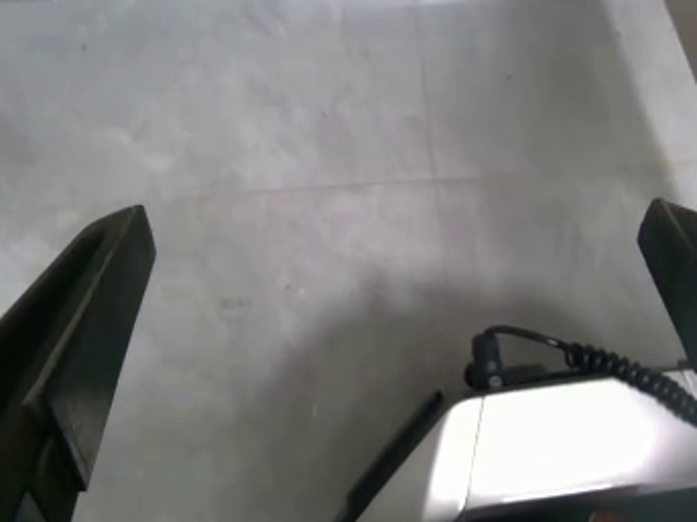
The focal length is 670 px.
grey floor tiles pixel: 311,145
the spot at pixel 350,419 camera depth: 30.9in
